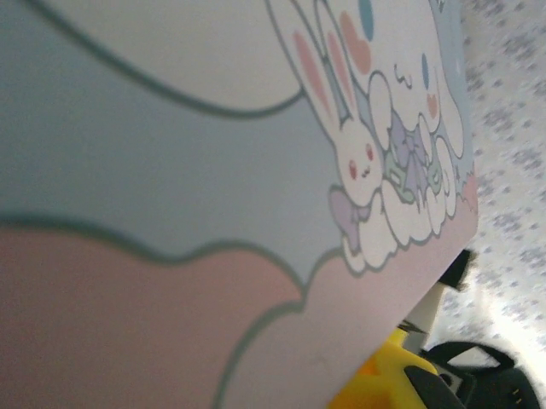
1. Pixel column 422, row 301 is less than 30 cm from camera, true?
yes
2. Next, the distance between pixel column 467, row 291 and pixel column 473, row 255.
approx 55.3 cm
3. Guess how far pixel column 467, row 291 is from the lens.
The depth is 64.3 cm.
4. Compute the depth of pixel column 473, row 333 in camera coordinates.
That's 66.2 cm.
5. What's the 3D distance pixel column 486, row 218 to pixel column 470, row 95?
approx 22.3 cm
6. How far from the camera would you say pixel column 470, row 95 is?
The camera is 56.4 cm from pixel column 470, row 95.
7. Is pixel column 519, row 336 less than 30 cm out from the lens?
no
